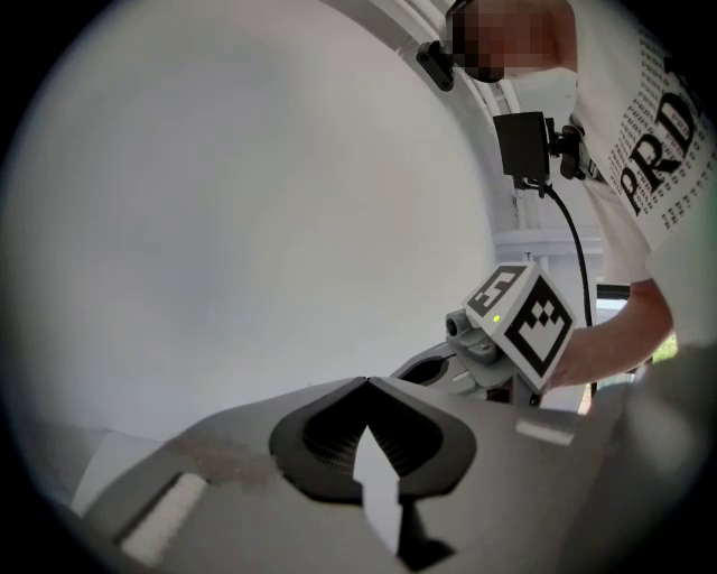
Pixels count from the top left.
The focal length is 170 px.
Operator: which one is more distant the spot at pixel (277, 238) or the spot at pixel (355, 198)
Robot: the spot at pixel (355, 198)
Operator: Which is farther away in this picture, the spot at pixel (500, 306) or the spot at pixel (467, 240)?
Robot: the spot at pixel (467, 240)
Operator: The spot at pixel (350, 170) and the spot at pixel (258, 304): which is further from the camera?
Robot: the spot at pixel (350, 170)
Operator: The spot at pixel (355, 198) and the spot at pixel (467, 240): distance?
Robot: 94.1 centimetres
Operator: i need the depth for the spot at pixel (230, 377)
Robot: 24.4 centimetres
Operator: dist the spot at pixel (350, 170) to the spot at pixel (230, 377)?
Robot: 55.9 centimetres
